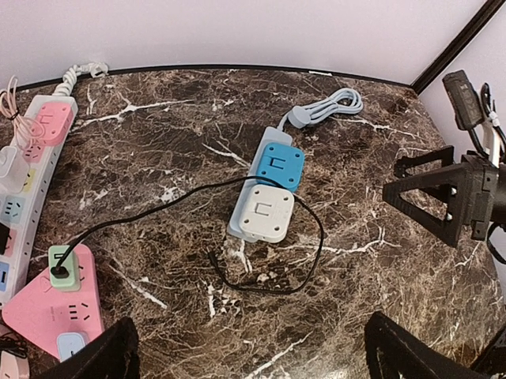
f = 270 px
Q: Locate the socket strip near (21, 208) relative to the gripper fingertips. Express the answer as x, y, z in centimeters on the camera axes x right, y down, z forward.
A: [-27.6, -3.1, 15.9]
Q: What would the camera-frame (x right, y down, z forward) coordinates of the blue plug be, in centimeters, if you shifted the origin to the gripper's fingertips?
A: [4.4, -9.2, 25.9]
